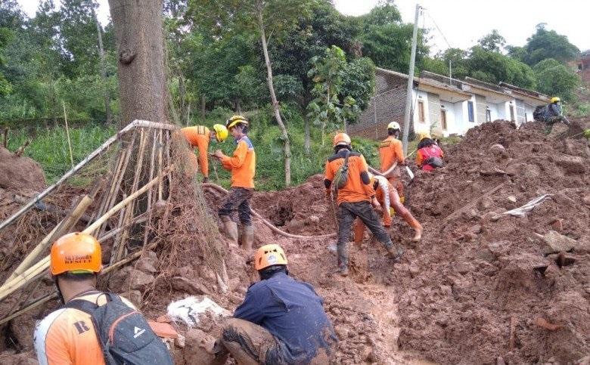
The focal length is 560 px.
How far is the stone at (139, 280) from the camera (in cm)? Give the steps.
Opposite edges: (127, 279), (154, 279)
Physical span ≈ 25.5 cm
Span in the image = 154 - 127 = 27 px
Distance from the camera = focal length × physical span / span in the image = 560 × 25.5 / 27 = 528.9 cm
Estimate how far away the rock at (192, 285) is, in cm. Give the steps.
Opposite edges: (169, 281), (209, 291)
Physical span ≈ 42.0 cm
Span in the image = √((209 - 169)² + (291 - 281)²) = 41 px
Distance from the camera = focal length × physical span / span in the image = 560 × 42.0 / 41 = 573.7 cm
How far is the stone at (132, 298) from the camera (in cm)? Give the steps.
Opposite edges: (122, 292), (141, 307)
Physical span ≈ 22.8 cm
Span in the image = √((141 - 122)² + (307 - 292)²) = 24 px
Distance from the camera = focal length × physical span / span in the image = 560 × 22.8 / 24 = 532.0 cm
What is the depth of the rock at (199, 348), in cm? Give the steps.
Opposite edges: (198, 329), (198, 364)
Physical span ≈ 28.6 cm
Span in the image = 364 - 329 = 35 px
Distance from the camera = focal length × physical span / span in the image = 560 × 28.6 / 35 = 457.6 cm
